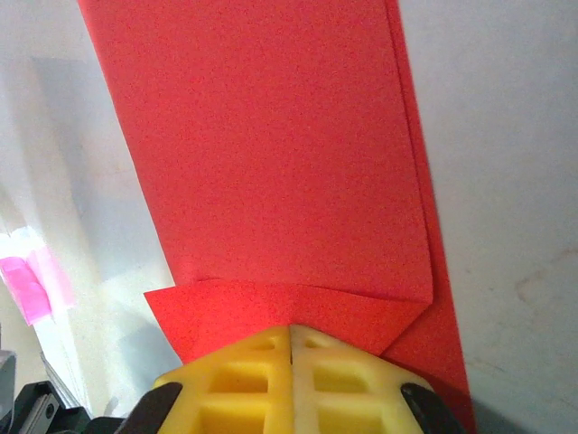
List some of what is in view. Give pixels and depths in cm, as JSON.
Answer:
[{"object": "paper", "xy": [270, 153], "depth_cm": 8.1}]

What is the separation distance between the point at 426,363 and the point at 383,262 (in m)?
0.02

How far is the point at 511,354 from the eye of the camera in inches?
2.25

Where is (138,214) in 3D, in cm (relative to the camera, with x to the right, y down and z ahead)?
(-6.1, -0.1, 14.5)

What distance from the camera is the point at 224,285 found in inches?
4.23

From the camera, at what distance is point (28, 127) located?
0.23 metres

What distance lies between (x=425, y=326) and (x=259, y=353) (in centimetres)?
3.4

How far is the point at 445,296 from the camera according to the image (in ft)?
0.20

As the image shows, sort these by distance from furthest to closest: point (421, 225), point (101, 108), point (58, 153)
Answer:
point (58, 153)
point (101, 108)
point (421, 225)

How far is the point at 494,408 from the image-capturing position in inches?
2.43

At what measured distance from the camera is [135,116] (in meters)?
0.12

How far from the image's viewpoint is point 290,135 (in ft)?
0.25

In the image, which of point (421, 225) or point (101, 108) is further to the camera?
point (101, 108)

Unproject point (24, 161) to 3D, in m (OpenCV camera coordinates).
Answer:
(-0.200, -0.042, 0.268)

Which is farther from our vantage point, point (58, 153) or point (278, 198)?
point (58, 153)

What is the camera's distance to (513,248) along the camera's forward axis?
5.2 centimetres

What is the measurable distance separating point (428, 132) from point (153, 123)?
8.7 cm

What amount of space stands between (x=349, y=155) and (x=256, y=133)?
0.03 metres
